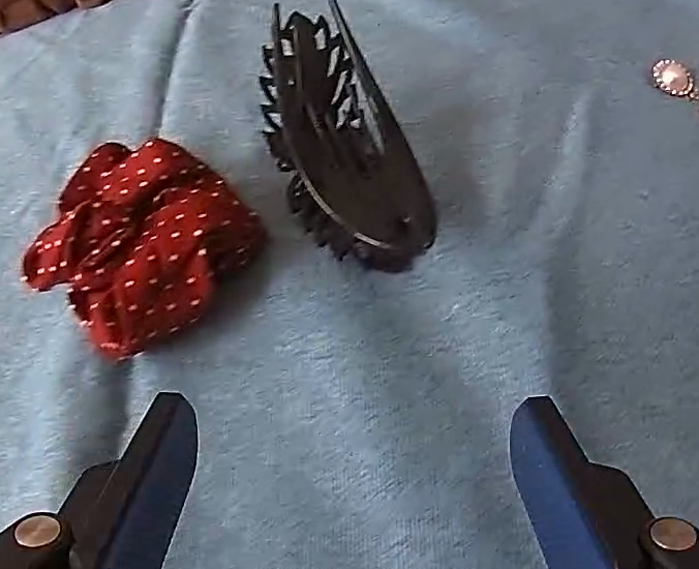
Question: The spot at (618, 286) or the spot at (233, 93): which one is farther away from the camera? Answer in a sentence.
Answer: Depth comparison of the spot at (618, 286) and the spot at (233, 93): the farther is the spot at (233, 93).

Question: What's the depth of the spot at (654, 433) in this frame? A rough figure will do. Answer in a sentence.
Answer: The spot at (654, 433) is at a depth of 166 millimeters.

Question: Compute the norm of the vector from the spot at (618, 286) to the spot at (84, 142). A rough figure will do. Answer in a sentence.
Answer: Going straight from the spot at (618, 286) to the spot at (84, 142) covers 252 millimeters.

Question: please estimate depth for the spot at (84, 142)
A rough figure will do. Answer in a sentence.
Answer: In camera coordinates, the spot at (84, 142) has a depth of 293 millimeters.

